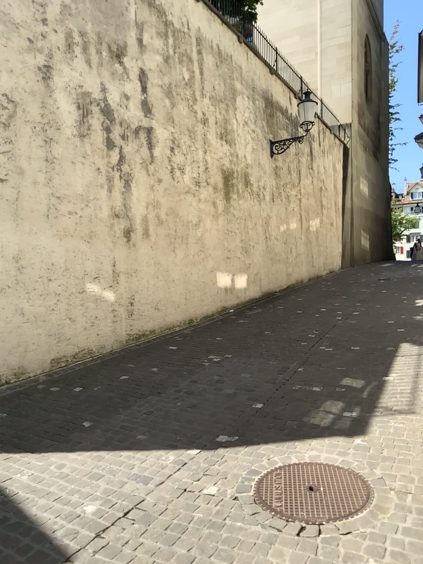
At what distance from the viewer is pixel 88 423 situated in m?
4.09

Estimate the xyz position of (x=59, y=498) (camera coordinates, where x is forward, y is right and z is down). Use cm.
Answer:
(291, -95, 135)

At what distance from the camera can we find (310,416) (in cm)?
411

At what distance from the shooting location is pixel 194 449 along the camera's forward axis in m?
3.65

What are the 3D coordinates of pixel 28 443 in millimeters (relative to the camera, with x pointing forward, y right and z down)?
(3670, -1437, 1270)

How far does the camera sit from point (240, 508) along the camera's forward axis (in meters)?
2.76

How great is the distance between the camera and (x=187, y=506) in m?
2.81

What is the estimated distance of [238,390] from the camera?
483 cm

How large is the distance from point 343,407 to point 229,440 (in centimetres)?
115

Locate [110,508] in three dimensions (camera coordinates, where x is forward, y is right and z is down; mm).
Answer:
(2805, -611, 1366)

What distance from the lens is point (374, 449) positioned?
137 inches

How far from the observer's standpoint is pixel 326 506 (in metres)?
2.74

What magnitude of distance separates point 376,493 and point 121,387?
2.85 meters

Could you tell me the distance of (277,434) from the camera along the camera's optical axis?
384cm
